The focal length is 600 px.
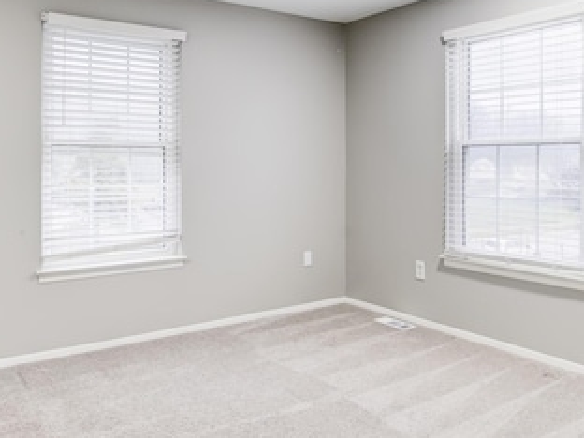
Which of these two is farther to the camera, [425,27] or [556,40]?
[425,27]

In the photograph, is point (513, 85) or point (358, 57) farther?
point (358, 57)

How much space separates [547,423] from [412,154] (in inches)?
82.4

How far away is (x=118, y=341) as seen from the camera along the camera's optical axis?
12.9 feet

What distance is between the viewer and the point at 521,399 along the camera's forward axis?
320cm

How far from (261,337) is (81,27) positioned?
237 centimetres

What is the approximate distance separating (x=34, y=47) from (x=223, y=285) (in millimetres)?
2111

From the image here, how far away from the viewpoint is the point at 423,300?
14.7 ft

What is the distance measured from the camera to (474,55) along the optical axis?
401cm

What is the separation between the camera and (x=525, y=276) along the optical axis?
382 centimetres

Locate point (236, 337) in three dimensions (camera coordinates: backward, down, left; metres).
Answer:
(-4.15, 0.80, 0.39)

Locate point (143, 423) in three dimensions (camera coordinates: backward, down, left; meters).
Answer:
(-2.83, 0.95, 0.70)

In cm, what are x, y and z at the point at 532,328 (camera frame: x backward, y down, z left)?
(-383, 65, -145)

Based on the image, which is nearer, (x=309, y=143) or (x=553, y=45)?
(x=553, y=45)

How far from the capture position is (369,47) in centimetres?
476

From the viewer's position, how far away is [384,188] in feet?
15.5

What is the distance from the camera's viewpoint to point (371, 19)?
15.6 feet

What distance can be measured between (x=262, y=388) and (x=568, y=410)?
1500 mm

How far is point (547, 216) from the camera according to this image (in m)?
3.72

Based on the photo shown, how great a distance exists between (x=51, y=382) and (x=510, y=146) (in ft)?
10.1

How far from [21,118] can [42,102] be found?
0.16 meters
